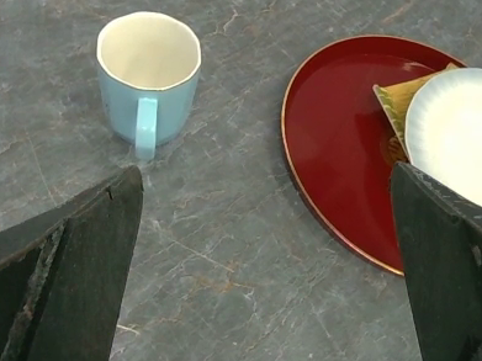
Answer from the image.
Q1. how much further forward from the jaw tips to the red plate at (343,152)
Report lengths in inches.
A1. 8.5 in

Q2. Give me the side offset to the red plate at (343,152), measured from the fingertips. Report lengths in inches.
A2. right 3.0 in

